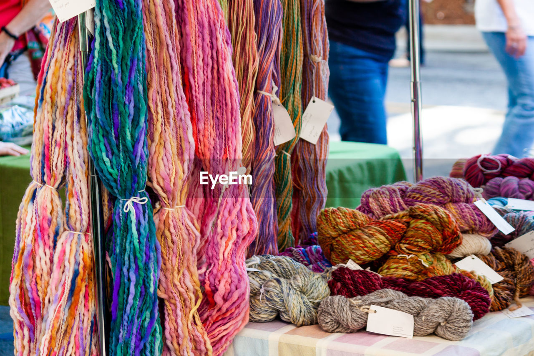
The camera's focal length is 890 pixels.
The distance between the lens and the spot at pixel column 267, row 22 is 1.7 meters.
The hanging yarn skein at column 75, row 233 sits 1.5 meters from the camera.
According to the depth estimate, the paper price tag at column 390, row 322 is 1.5 meters from the camera.
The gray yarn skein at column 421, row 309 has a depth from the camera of 1.5 meters.
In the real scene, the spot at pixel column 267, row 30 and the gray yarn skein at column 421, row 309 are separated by 0.6 meters, point to point.
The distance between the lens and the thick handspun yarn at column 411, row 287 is 1.6 meters.
